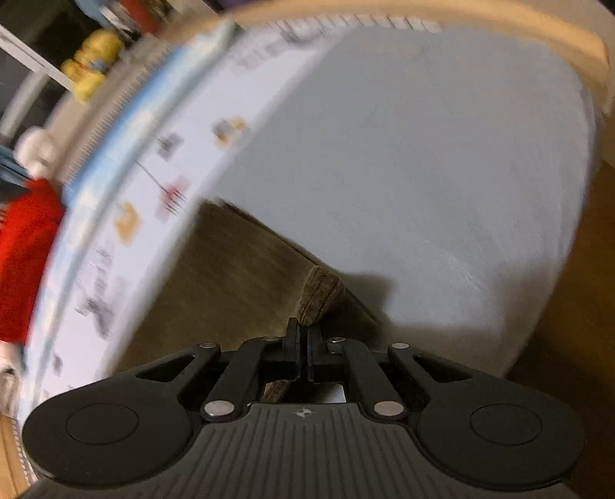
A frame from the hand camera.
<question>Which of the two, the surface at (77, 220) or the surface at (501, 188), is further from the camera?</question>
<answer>the surface at (77, 220)</answer>
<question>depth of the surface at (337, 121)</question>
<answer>0.28 m</answer>
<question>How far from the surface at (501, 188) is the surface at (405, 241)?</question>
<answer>0.09 m</answer>
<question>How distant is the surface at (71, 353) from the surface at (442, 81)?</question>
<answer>0.84 m</answer>
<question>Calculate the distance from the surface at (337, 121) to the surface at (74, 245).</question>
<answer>0.77 m</answer>
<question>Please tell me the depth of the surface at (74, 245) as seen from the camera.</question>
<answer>0.60 m</answer>
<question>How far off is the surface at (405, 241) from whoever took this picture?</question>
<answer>0.21 m</answer>
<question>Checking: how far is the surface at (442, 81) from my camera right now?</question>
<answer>0.23 m</answer>
